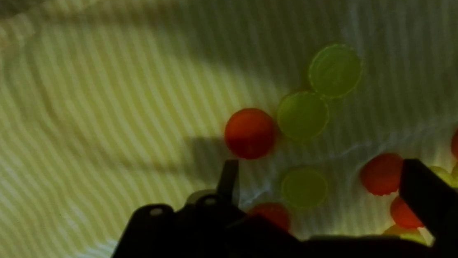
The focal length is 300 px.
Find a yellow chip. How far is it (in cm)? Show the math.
Location: (305, 187)
Edge pixels: (281, 187), (327, 187)
Size in pixels = 327 - 281 = 46 px
Actual size ≈ 3.1 cm
Depth = focal length · actual size / size in pixels = 300 · 3.1 / 46 = 20.2 cm
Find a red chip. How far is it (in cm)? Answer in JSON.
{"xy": [382, 173], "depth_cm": 20.1}
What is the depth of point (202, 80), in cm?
17.3
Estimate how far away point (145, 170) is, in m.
0.193
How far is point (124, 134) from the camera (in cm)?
18.3
